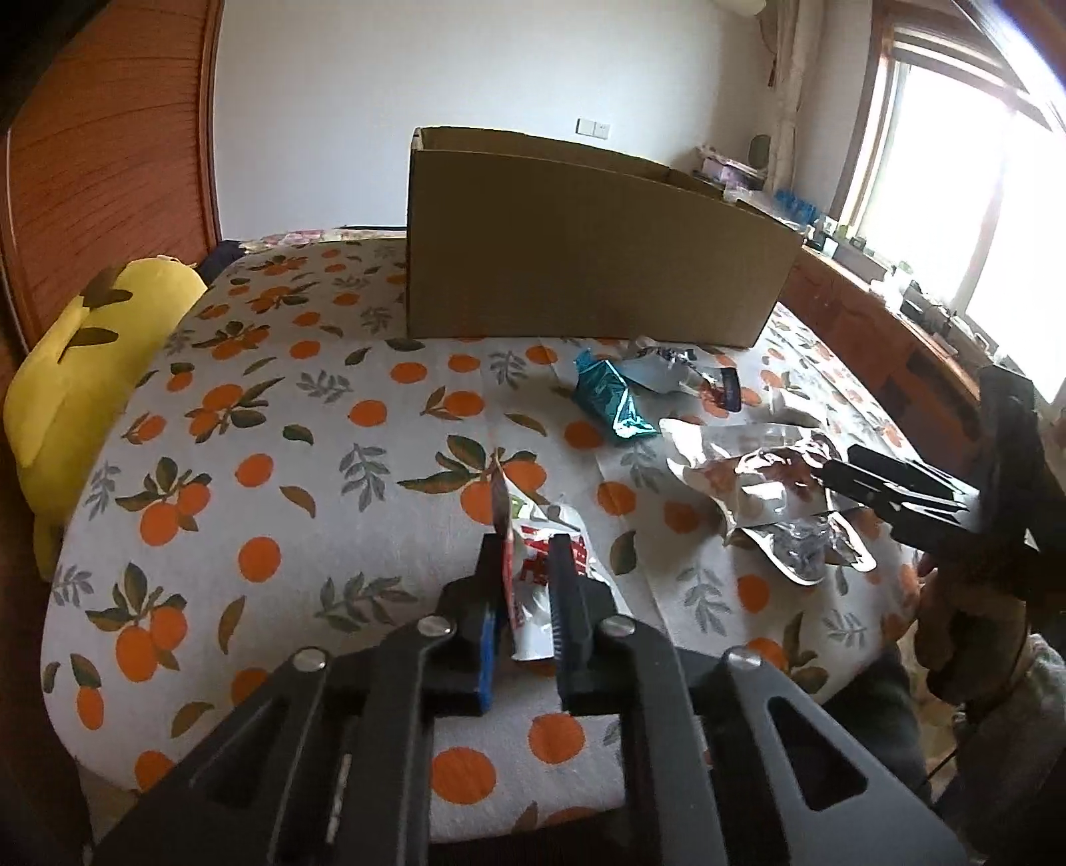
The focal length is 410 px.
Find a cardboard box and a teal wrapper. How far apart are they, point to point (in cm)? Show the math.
Cardboard box: at (531, 236), depth: about 21.9 cm
Teal wrapper: at (601, 392), depth: about 22.2 cm
Gap across the image: about 10.1 cm
Depth gap = 22.2 - 21.9 = 0.3 cm
Straight-line distance = sqrt(gap across the image^2 + depth gap^2) = sqrt(10.1^2 + 0.3^2) = 10.1 cm
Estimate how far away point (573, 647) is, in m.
0.074
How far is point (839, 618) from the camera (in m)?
0.155
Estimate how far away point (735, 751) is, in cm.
4.6
